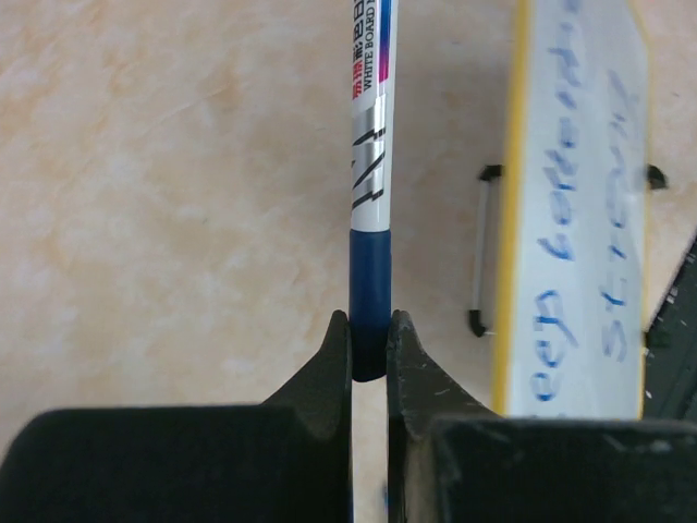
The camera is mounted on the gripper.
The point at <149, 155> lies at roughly 413 mm from the camera.
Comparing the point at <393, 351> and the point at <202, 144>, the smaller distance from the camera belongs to the point at <393, 351>.
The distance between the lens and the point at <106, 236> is 402 mm.
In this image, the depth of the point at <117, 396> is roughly 389 mm.
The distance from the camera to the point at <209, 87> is 423 mm.
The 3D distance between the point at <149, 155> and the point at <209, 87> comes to 80 mm.
